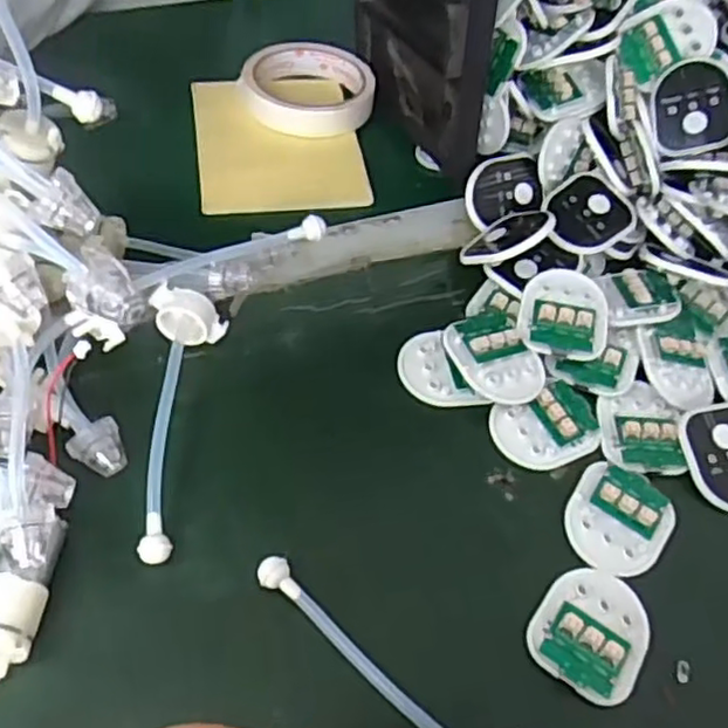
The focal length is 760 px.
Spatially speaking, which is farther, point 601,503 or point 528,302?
point 528,302

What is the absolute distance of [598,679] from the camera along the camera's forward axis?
1.105 ft

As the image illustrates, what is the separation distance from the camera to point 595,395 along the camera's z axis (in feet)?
1.400

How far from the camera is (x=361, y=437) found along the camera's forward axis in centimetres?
40.3

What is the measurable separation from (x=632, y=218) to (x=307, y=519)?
10.81 inches

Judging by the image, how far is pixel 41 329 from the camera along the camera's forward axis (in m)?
0.359

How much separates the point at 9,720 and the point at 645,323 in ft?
1.217

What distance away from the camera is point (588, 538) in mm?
379

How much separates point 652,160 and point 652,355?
0.428 ft

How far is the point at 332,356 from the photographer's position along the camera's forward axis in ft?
1.392

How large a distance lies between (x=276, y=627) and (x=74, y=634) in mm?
86

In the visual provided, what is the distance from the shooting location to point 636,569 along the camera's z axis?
1.222 ft

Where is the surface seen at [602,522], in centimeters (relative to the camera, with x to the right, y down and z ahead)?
(11.9, 8.0, 38.3)

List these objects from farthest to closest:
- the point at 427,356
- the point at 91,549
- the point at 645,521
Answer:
the point at 427,356 → the point at 645,521 → the point at 91,549

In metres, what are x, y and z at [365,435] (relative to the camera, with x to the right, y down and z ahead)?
(0.001, 0.038, 0.403)

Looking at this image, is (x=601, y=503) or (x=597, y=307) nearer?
(x=601, y=503)

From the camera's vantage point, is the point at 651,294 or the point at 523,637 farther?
the point at 651,294

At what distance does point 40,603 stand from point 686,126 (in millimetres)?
442

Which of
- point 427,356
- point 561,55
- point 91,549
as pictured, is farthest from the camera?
point 561,55

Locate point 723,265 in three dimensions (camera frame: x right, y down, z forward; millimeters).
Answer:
(232, -64, 492)

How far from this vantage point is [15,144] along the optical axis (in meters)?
0.347

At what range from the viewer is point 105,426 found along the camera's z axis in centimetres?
36.3

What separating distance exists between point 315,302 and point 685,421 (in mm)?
213
